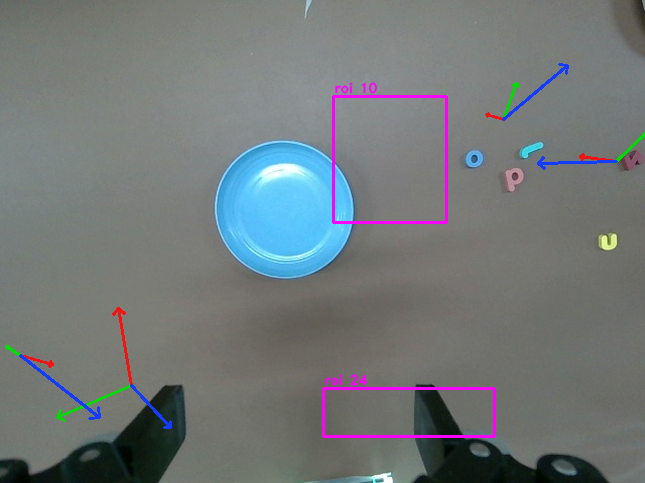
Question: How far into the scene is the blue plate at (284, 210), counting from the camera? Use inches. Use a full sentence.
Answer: The distance from the camera to the blue plate at (284, 210) is 22.6 inches.

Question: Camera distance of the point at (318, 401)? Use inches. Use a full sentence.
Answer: The range from the camera to the point at (318, 401) is 25.1 inches.

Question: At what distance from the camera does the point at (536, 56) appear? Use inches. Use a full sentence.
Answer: From where the picture was taken, the point at (536, 56) is about 21.3 inches away.

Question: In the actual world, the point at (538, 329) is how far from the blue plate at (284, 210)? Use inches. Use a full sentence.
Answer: The segment joining the point at (538, 329) and the blue plate at (284, 210) has a length of 17.4 inches.

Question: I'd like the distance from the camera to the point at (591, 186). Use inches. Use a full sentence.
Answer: The camera is separated from the point at (591, 186) by 22.7 inches.

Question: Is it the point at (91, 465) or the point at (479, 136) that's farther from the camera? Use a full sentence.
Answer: Depth comparison of the point at (91, 465) and the point at (479, 136): the farther is the point at (479, 136).

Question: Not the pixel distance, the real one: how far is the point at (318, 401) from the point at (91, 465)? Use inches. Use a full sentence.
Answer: The straight-line distance between the point at (318, 401) and the point at (91, 465) is 22.7 inches.

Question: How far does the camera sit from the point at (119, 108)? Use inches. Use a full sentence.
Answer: The range from the camera to the point at (119, 108) is 21.6 inches.

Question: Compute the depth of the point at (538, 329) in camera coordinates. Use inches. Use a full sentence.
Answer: The image puts the point at (538, 329) at a depth of 24.3 inches.

